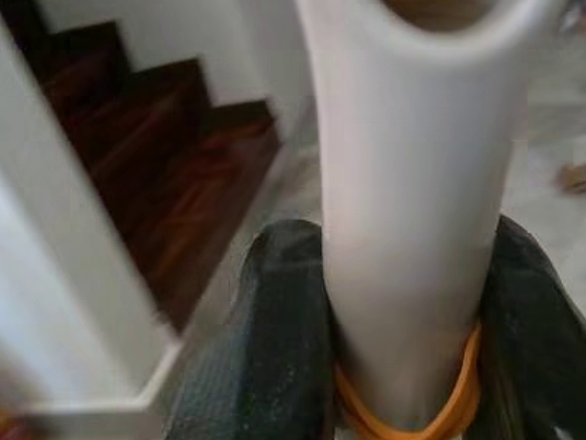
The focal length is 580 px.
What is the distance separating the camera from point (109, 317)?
1.004m

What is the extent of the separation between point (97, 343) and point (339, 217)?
39.47 inches

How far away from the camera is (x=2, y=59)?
87.9 centimetres

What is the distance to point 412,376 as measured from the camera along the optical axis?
7.1cm

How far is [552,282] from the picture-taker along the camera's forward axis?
0.073 m

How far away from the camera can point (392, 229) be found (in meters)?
0.062

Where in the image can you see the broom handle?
(419, 125)

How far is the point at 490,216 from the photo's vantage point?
6.3cm

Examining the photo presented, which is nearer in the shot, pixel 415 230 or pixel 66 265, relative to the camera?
pixel 415 230

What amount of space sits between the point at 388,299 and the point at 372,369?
1.0cm

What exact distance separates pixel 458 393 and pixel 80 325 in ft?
3.238

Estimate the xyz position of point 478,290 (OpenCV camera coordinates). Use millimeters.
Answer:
(22, 8, 66)

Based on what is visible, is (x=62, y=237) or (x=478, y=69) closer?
(x=478, y=69)

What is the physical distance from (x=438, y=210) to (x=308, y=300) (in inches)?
0.70

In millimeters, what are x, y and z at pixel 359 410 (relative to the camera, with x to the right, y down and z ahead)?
(8, 23, 72)

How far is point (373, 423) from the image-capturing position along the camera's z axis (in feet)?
0.238

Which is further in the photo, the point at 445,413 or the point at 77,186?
the point at 77,186

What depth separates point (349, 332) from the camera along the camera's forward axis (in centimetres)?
7.0
